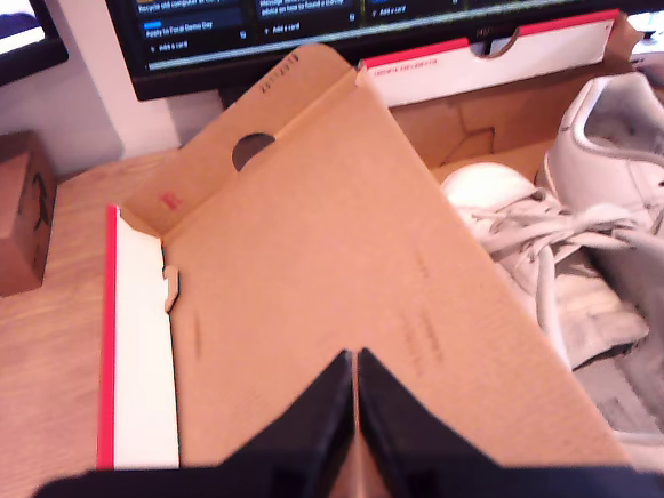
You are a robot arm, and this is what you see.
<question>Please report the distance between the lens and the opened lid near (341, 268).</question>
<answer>27.5 centimeters.</answer>
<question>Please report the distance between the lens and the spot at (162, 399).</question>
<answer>29.4 centimeters.</answer>
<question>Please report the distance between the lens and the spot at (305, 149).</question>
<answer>35.6 centimeters.</answer>
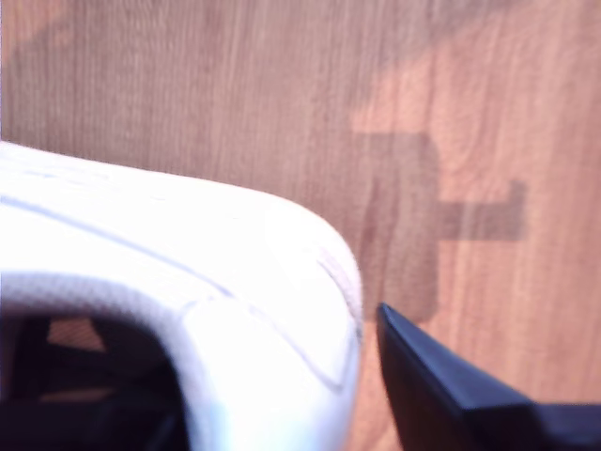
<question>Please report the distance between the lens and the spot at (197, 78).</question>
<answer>15.6 centimeters.</answer>
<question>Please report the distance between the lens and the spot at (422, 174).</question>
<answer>15.8 centimeters.</answer>
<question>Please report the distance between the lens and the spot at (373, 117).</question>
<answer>15.7 centimeters.</answer>
